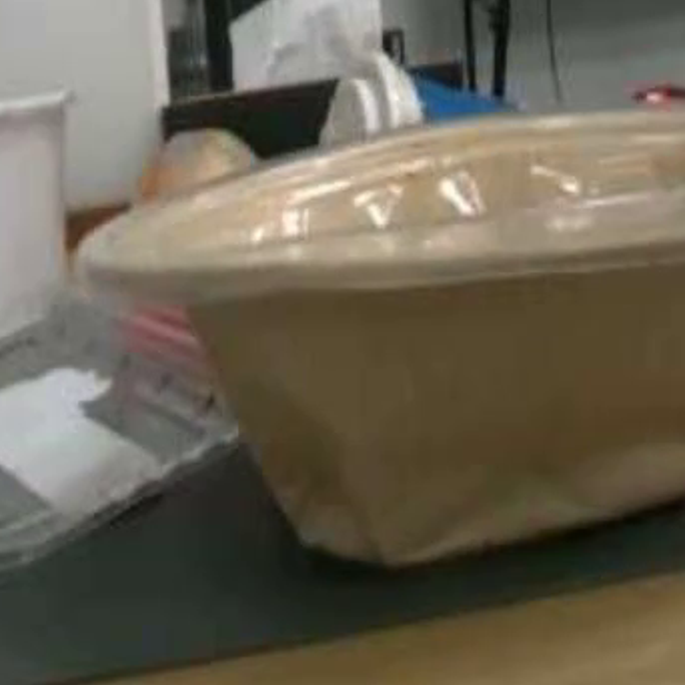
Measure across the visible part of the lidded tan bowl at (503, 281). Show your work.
Physical span ≈ 11.2 cm
Endpoints: (466, 121), (562, 529)
Span in pixels = √((562 - 466)² + (529 - 121)²) = 419 px
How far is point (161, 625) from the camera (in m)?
0.223
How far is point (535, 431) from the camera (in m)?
0.211
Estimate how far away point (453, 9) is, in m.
2.895
